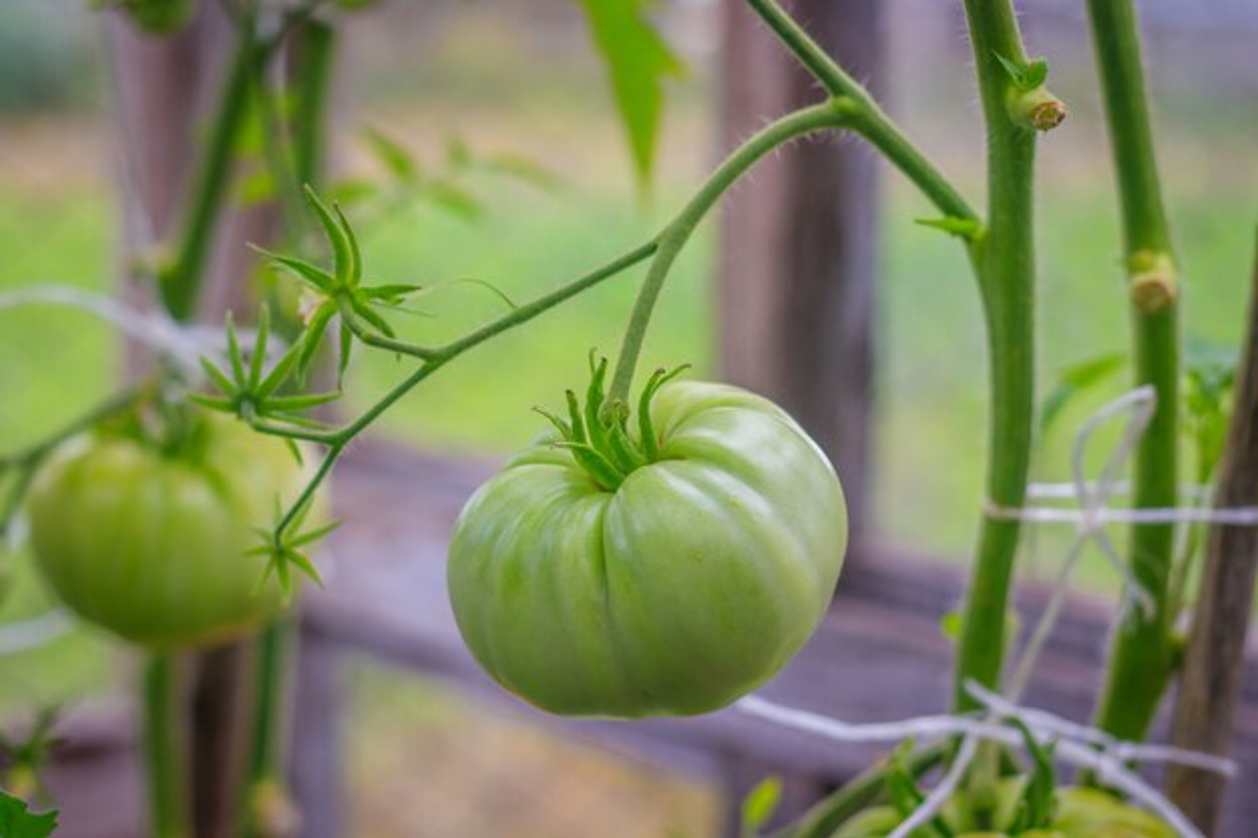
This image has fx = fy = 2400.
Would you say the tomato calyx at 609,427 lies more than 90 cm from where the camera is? No.
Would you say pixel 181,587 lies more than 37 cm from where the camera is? Yes.
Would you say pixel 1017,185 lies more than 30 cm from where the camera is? Yes.
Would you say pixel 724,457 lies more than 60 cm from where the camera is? No.
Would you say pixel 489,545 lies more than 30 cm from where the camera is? Yes.
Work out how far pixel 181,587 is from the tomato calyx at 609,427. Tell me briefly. Going straight from pixel 181,587 to the tomato calyx at 609,427 covers 0.262 m.
